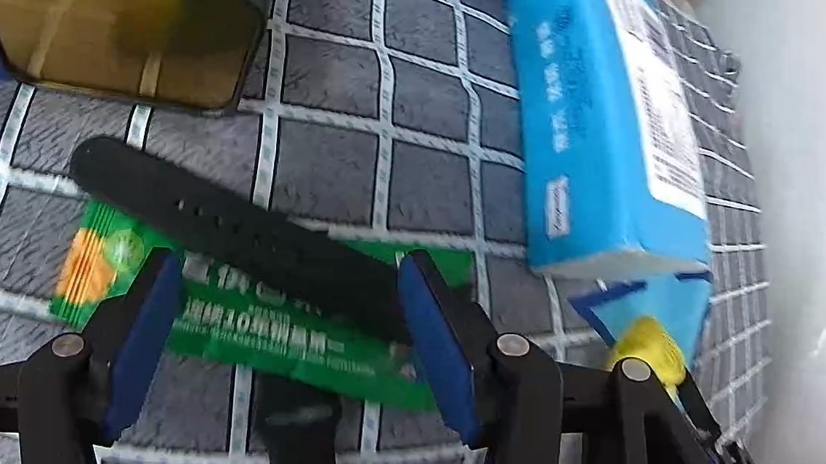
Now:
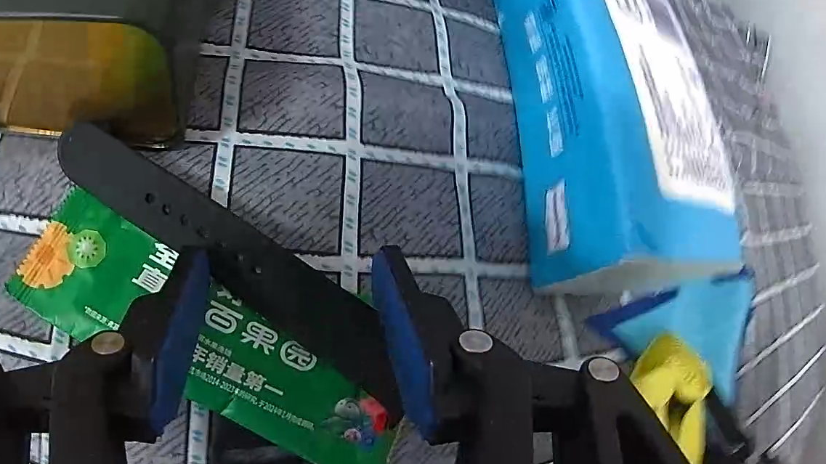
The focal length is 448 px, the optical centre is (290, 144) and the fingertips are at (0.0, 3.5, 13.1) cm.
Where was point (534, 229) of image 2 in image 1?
[533, 215]
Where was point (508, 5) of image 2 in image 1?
[521, 9]
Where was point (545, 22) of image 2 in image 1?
[559, 32]
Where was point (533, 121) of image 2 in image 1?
[537, 119]
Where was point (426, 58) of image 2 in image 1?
[446, 50]
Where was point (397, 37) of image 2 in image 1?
[422, 27]
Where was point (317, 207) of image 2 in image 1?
[354, 180]
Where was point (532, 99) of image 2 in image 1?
[539, 99]
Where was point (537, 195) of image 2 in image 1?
[537, 186]
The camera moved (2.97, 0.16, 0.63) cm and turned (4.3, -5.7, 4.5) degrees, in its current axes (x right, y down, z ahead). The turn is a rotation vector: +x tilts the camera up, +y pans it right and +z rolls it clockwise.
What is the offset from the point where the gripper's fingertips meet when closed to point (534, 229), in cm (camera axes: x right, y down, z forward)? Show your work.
In image 1: (533, 215)
Lens distortion: too large to triangulate
Depth ≈ 14.4 cm
Right of the camera ≈ 8.9 cm
Down from the camera ≈ 3.1 cm
Offset = (right, down, depth) - fingertips = (8.9, 3.1, 14.4) - (0.0, 3.5, 13.1) = (8.9, -0.4, 1.3) cm
If I closed now, would that point be between the fingertips? no
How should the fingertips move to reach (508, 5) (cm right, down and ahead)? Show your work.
In image 1: (521, 9)
Lens distortion: too large to triangulate
Depth ≈ 18.6 cm
Right of the camera ≈ 10.3 cm
Down from the camera ≈ -6.6 cm
Offset = (right, down, depth) - fingertips = (10.3, -6.6, 18.6) - (0.0, 3.5, 13.1) = (10.3, -10.1, 5.5) cm
If I closed now, would that point be between the fingertips? no
